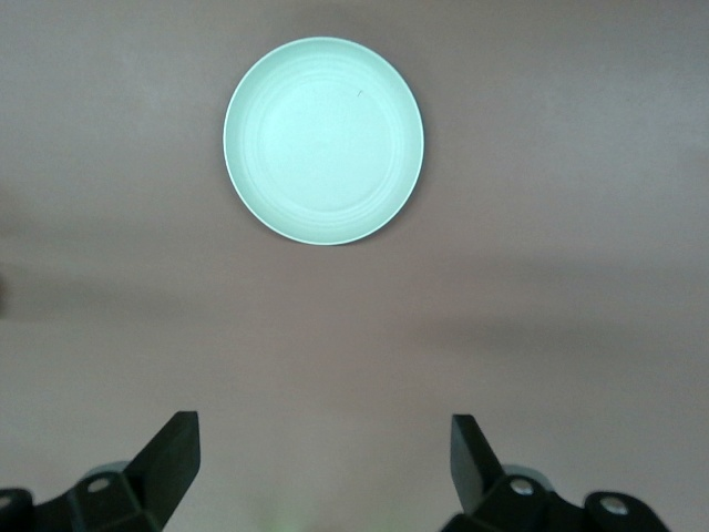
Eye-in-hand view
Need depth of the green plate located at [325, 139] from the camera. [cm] Roughly 50.1 cm.
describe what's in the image A pale mint-green round plate sits on a plain greyish surface, with two black gripper fingers visible at the bottom corners.
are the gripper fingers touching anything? No, they're not touching anything.
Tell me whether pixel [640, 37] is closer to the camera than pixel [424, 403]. yes
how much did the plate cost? Can't tell the plate's price from a photo.
